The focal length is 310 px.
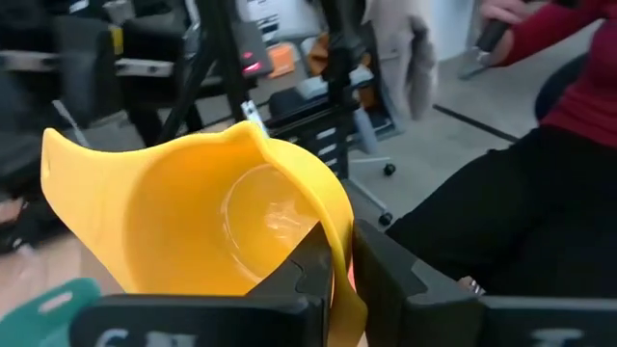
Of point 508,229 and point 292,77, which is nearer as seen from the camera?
point 508,229

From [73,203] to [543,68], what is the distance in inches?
137.50

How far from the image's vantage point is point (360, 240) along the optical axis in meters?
0.089

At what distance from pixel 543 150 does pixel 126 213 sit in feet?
2.401

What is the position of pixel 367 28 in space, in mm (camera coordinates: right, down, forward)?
(200, -526, 1102)

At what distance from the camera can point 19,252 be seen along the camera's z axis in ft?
1.639

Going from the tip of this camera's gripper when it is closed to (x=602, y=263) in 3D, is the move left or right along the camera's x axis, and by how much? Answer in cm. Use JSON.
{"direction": "right", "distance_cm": 44.5}

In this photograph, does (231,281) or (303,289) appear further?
(231,281)

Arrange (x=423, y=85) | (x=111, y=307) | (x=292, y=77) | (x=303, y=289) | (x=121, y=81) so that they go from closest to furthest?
1. (x=111, y=307)
2. (x=303, y=289)
3. (x=121, y=81)
4. (x=423, y=85)
5. (x=292, y=77)

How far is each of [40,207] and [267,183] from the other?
22.13 inches

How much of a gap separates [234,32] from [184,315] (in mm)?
548

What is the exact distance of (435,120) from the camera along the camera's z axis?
89.53 inches

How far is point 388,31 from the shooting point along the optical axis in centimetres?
103.0

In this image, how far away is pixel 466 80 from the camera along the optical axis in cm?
272.0

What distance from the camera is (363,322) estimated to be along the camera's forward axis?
3.36 inches

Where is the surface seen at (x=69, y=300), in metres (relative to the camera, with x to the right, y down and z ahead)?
(-0.298, 0.153, 0.381)

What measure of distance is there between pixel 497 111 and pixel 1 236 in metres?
2.627

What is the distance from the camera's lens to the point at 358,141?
127.3 cm

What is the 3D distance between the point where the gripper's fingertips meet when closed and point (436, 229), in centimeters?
58.4

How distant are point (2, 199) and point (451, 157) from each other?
1.971 m

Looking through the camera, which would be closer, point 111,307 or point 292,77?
point 111,307

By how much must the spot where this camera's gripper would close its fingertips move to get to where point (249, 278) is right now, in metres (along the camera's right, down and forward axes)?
(-0.038, 0.027, 0.032)

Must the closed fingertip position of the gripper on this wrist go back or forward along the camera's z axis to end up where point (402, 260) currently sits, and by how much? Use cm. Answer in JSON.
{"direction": "back", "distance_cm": 3.6}

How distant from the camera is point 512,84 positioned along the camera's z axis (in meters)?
2.570

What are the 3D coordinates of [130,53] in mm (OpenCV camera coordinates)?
(-134, -91, 229)

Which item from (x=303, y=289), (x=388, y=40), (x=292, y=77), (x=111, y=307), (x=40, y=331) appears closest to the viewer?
(x=111, y=307)

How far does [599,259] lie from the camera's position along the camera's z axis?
0.489 m
